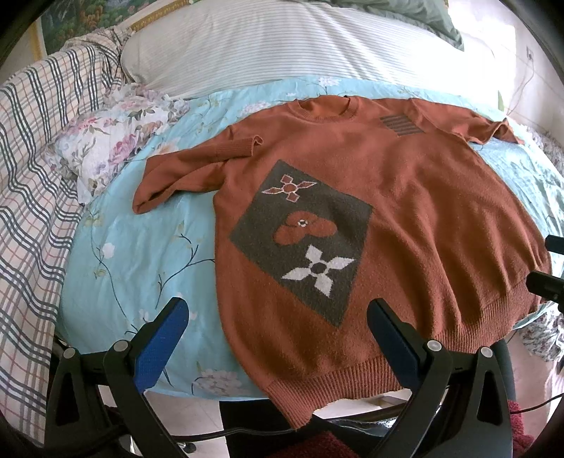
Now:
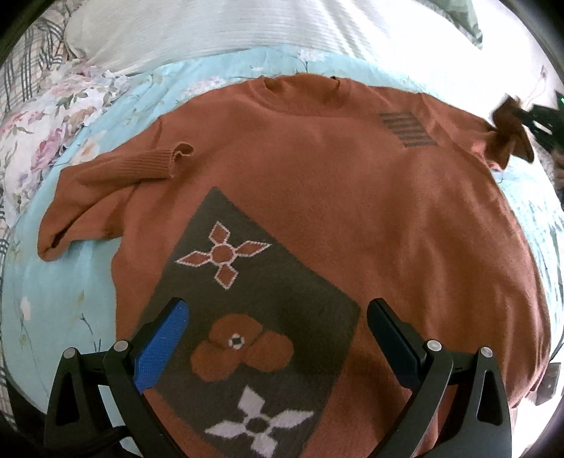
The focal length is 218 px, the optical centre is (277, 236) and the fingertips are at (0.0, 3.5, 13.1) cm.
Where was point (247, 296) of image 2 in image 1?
[306, 203]
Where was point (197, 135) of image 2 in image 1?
[262, 134]
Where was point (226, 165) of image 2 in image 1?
[285, 149]
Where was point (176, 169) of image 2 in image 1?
[254, 151]
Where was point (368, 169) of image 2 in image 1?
[372, 148]
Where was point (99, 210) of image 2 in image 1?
[198, 173]
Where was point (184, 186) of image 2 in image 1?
[260, 160]
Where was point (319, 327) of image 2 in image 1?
[351, 213]
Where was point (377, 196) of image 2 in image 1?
[379, 161]
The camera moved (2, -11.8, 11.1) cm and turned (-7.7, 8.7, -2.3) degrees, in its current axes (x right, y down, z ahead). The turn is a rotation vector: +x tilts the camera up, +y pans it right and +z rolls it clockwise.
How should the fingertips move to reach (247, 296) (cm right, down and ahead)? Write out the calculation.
Same point in image 1: (306, 203)
Lens distortion: small
With the camera's turn undone = (306, 203) rotated by (7.7, -8.7, 2.3) degrees = (275, 173)
Disparity in y = 173 - 296 = -123 px
Pixels from centre = 173 - 236 = -63 px
Depth = (focal length · move down - pixels from centre · move ahead) / disparity = (218 · (-11.8) - (-63) · 11.1) / (-123) = (-2572.4 - (-699.3)) / (-123) = -1873.1 / (-123) = 15.2 cm
Right of the camera ≈ -2.2 cm
Down from the camera ≈ 4.4 cm
Offset = (right, down, depth) - fingertips = (-2.2, 4.4, 15.2) - (0.0, 3.5, 13.1) = (-2.2, 0.9, 2.1) cm
Between the fingers? no
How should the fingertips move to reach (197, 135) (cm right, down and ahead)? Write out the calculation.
Same point in image 1: (262, 134)
Lens distortion: noticeable, but triangulation still works here
With the camera's turn undone = (262, 134) rotated by (7.7, -8.7, 2.3) degrees = (231, 92)
Disparity in y = 92 - 135 = -43 px
Pixels from centre = 92 - 236 = -144 px
Depth = (focal length · move down - pixels from centre · move ahead) / disparity = (218 · (-11.8) - (-144) · 11.1) / (-43) = (-2572.4 - (-1598.4)) / (-43) = -974 / (-43) = 22.7 cm
Right of the camera ≈ -9.5 cm
Down from the camera ≈ -12.2 cm
Offset = (right, down, depth) - fingertips = (-9.5, -12.2, 22.7) - (0.0, 3.5, 13.1) = (-9.5, -15.7, 9.6) cm
Between the fingers? no
